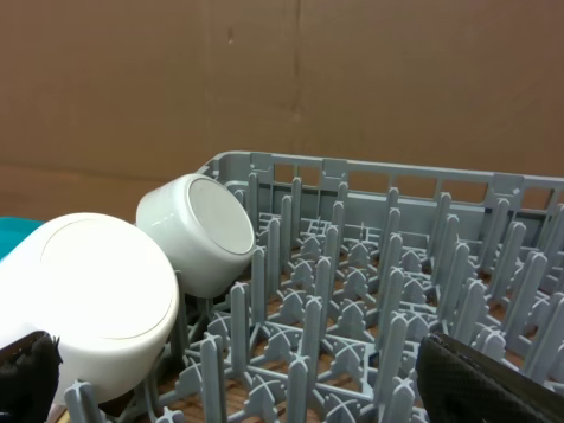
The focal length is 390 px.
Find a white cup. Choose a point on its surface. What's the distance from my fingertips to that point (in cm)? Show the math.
Where the fingertips would meet: pixel (236, 352), depth ≈ 9.5 cm
White cup: pixel (81, 284), depth ≈ 21.5 cm
Ahead = object depth - fingertip depth = 21.5 - 9.5 = 12.0 cm
Right of the fingertips ≈ -8.7 cm
Down from the fingertips ≈ 0.6 cm
Distance = √(ahead² + right² + down²) = √(12.0² + (-8.7)² + 0.6²) = 14.8 cm
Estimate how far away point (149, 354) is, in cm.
22.1
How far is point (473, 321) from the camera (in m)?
0.28
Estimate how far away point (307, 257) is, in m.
0.44
